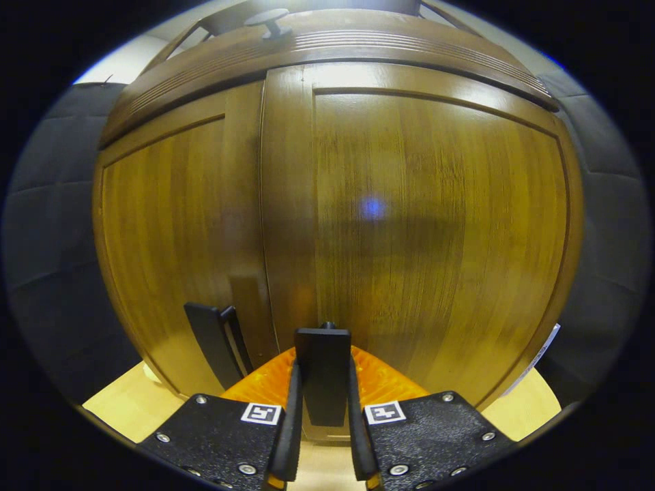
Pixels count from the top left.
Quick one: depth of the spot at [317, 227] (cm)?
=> around 12.3 centimetres
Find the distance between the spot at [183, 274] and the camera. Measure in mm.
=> around 145 millimetres
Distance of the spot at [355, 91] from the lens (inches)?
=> around 4.0 inches
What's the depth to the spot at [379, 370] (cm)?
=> around 9.6 centimetres
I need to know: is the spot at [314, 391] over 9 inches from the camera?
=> no
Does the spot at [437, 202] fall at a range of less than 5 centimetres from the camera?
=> no
